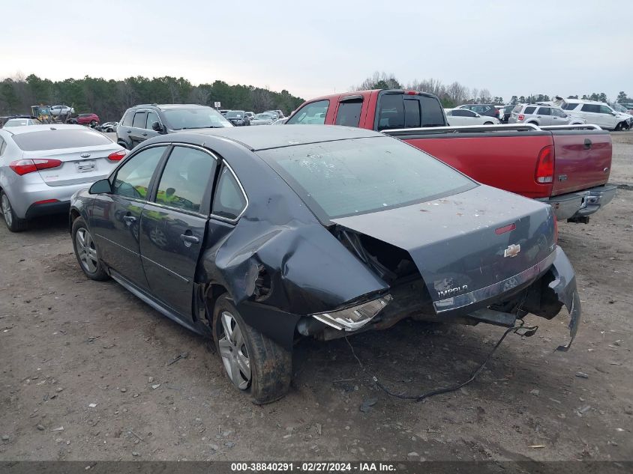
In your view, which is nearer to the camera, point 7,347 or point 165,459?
point 165,459

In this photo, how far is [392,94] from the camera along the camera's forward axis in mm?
7023

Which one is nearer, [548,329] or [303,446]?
[303,446]

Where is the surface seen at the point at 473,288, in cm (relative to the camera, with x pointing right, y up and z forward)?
(84, -28, 258)

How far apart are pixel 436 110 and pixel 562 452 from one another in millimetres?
6127

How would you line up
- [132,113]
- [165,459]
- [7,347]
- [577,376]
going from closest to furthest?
1. [165,459]
2. [577,376]
3. [7,347]
4. [132,113]

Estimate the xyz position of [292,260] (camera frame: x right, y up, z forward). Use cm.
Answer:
(-13, -13, 257)

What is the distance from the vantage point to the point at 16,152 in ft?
24.0

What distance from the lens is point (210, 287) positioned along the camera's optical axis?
322cm

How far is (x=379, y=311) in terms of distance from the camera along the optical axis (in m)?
2.51

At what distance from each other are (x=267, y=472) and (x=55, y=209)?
6.11 meters

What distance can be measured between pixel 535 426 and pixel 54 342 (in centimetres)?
362

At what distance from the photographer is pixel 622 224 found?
7.28 meters

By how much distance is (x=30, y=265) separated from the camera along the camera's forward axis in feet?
19.6

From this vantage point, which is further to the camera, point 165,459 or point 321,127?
point 321,127

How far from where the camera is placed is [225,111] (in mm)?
37224

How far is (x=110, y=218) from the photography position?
4.40 m

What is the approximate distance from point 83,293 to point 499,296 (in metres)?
4.13

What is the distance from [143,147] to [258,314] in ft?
7.46

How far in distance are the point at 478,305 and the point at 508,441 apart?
77 cm

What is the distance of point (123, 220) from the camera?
13.6ft

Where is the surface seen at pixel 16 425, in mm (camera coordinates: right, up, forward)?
(-1830, -1151, 2956)

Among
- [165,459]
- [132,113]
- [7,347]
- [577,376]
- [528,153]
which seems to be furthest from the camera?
[132,113]
